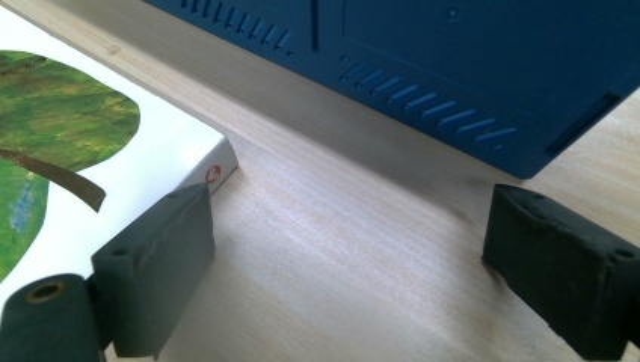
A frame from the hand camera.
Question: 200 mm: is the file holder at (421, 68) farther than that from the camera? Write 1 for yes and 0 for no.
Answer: 0

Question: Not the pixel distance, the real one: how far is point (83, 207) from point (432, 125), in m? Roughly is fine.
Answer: About 0.11 m apart.

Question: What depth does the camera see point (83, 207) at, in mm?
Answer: The camera is 91 mm from point (83, 207).

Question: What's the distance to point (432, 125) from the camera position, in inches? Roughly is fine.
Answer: Approximately 5 in.

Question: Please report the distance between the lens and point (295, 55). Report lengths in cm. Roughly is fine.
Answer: It's 13 cm away.

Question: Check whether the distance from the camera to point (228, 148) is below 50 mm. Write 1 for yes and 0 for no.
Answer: 0

